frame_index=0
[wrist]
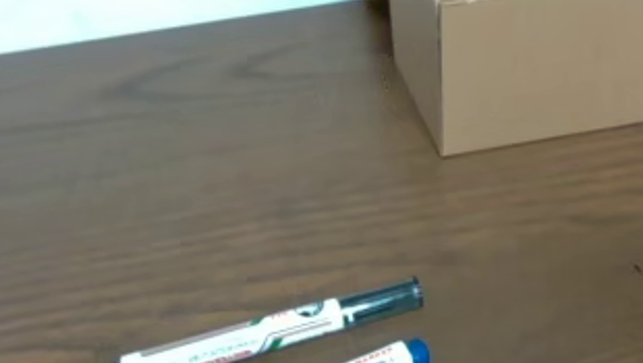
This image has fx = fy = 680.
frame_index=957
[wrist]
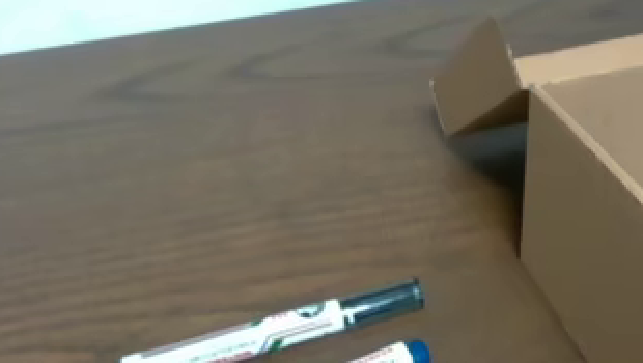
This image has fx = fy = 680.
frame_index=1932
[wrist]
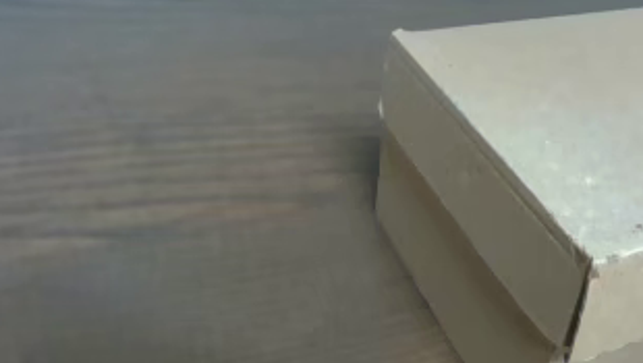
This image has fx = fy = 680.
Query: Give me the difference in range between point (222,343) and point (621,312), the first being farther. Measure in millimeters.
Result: About 96 mm.
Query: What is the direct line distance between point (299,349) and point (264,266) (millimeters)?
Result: About 48 mm.
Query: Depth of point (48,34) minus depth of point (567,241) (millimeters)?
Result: About 270 mm.
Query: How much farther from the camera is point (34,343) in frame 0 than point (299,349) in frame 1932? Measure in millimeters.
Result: 58 mm.
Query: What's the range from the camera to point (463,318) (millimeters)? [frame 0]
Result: About 304 mm.
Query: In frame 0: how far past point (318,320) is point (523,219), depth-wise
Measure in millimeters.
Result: About 52 mm.
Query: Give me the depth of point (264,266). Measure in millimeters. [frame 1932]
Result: About 308 mm.
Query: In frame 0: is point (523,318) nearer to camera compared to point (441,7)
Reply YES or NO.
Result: YES.
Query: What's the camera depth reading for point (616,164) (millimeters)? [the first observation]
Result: About 379 mm.
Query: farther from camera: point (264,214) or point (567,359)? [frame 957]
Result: Point (264,214).
